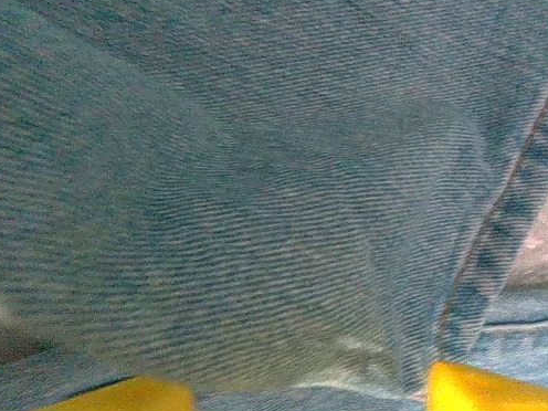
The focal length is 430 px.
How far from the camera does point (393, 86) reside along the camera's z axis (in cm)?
11.8

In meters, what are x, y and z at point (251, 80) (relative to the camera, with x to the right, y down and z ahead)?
(-0.005, -0.031, 0.107)

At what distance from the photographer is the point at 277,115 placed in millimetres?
111

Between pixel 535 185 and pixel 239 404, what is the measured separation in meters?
0.118

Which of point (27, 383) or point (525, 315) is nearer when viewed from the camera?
point (27, 383)

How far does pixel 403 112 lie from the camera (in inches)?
4.71

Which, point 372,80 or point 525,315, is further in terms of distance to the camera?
point 525,315

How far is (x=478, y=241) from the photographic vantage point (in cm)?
13.3

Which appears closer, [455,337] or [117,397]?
[117,397]

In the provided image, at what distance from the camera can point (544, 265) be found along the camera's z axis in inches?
5.89

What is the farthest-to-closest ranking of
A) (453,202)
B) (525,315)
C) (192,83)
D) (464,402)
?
(525,315), (453,202), (192,83), (464,402)

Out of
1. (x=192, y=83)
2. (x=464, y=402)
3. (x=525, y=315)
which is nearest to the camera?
(x=464, y=402)

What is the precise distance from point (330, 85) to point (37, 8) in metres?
0.067

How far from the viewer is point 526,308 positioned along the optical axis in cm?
15.2

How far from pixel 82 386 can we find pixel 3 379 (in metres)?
0.017

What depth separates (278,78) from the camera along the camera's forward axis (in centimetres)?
10.9

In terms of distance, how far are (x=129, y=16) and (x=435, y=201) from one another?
0.299 ft

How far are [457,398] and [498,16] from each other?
0.347ft

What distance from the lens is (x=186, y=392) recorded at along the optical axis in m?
0.090

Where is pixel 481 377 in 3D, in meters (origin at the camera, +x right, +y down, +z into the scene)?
(0.040, 0.033, 0.079)

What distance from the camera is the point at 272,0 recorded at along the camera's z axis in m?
0.104

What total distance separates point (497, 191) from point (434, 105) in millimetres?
37

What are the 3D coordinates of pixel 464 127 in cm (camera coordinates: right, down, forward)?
(5.7, -2.3, 12.5)
